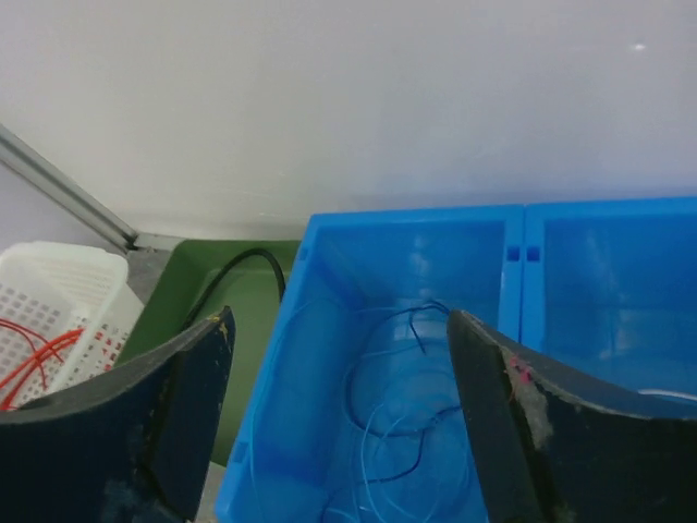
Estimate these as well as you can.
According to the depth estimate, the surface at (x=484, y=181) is 29 centimeters from the camera.
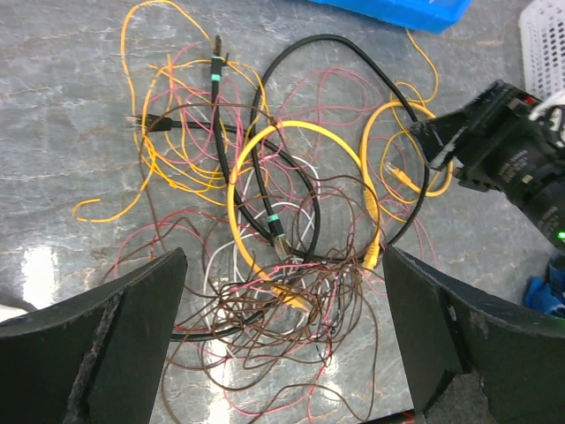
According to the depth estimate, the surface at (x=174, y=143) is 32 centimeters from the camera.
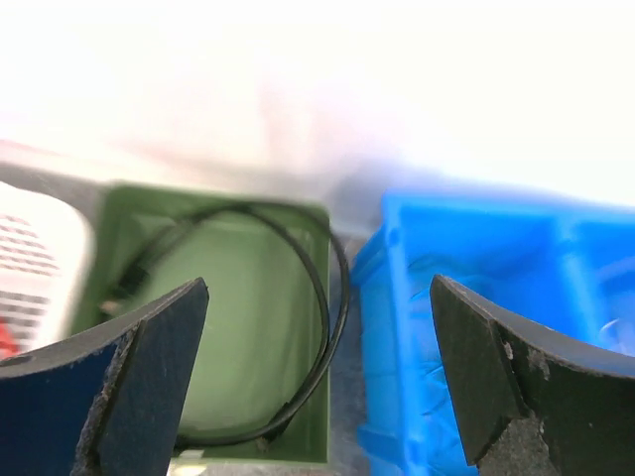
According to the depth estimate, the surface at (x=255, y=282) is 37 centimeters from the camera.
